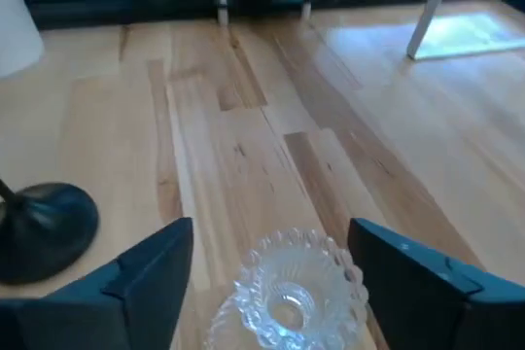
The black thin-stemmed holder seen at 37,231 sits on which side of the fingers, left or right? That's left.
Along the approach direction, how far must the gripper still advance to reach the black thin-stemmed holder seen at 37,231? 0.058 m along the approach axis.
